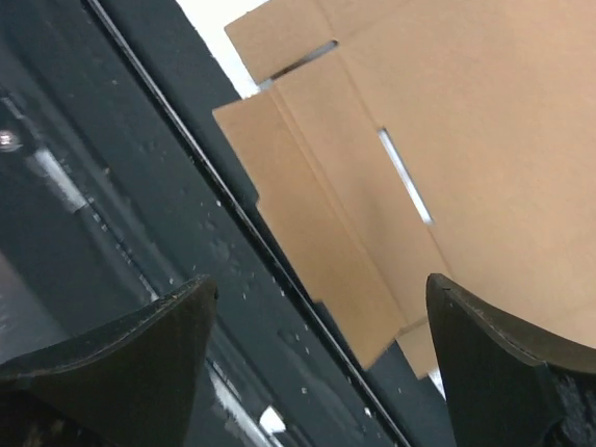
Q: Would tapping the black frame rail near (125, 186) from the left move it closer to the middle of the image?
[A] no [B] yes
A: [B] yes
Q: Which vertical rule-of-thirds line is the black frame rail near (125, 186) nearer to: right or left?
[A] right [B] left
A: [B] left
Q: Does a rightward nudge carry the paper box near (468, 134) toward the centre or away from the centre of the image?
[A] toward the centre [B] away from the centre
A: [B] away from the centre
